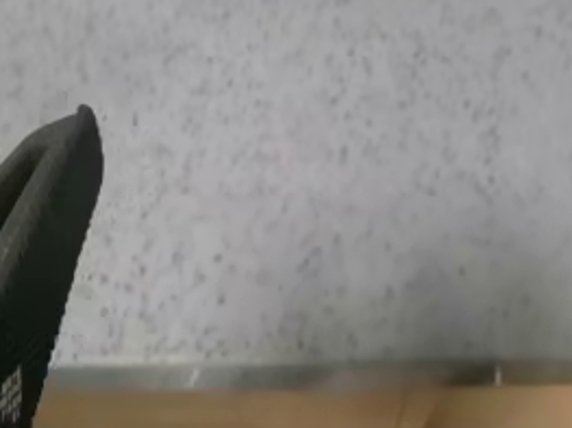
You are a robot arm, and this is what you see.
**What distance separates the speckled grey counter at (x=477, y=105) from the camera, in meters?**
0.317 meters or so.

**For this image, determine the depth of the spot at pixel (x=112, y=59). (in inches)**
Roughly 13.7 inches.

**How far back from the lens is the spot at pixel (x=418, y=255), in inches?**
The depth is 11.3 inches.

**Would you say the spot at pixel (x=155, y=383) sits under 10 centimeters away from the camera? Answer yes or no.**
no

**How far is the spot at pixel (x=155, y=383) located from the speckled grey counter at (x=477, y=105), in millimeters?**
Roughly 183 millimeters in a straight line.

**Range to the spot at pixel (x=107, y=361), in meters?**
0.277 meters, roughly.

